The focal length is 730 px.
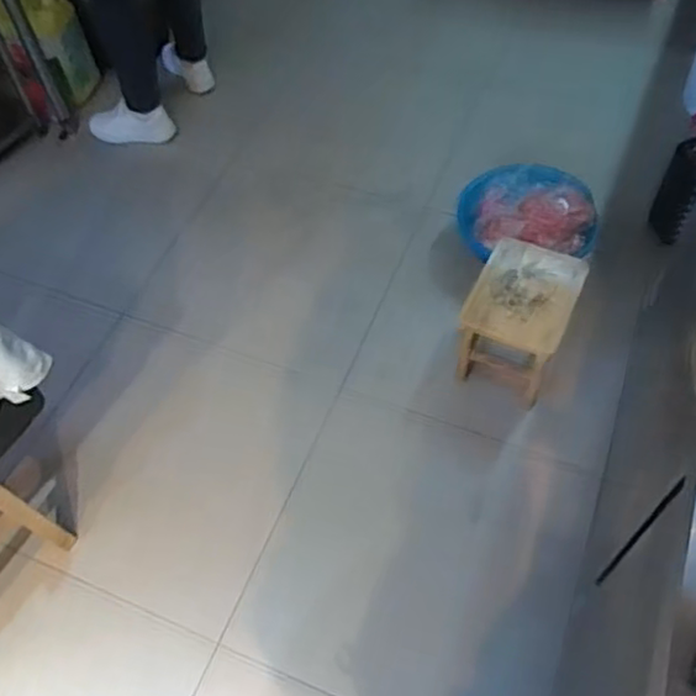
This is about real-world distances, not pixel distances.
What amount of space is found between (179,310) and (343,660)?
925 mm

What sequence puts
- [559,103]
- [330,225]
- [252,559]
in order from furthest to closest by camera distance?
[559,103] → [330,225] → [252,559]

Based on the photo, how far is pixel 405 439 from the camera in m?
1.615

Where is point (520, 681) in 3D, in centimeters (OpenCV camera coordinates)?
(30.7, 59.6, 129.8)

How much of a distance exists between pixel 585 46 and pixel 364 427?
154.3 cm

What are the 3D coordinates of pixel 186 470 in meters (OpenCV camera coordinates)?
(-0.351, 0.267, 1.583)

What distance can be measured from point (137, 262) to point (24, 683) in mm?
1021

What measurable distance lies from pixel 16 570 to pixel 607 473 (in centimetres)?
120.9

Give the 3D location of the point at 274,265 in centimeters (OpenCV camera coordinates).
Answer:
(-19.5, -21.8, 193.4)

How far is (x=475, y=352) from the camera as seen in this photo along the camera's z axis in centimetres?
164.8

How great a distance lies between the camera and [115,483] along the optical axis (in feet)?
5.137

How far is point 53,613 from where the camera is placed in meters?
1.408

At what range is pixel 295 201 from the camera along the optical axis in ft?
6.809

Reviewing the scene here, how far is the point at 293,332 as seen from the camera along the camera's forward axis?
180.2 cm

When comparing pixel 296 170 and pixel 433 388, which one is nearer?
pixel 433 388

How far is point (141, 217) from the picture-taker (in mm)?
2026

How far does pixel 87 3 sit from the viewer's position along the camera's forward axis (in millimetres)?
1977

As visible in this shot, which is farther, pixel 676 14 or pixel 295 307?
pixel 676 14

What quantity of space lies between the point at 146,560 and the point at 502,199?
1199 mm

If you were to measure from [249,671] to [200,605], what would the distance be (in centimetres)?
16.1

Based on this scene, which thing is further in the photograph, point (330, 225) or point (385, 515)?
point (330, 225)

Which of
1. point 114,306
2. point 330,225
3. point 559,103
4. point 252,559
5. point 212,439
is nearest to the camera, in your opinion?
point 252,559

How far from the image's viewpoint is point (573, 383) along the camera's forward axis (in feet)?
5.513
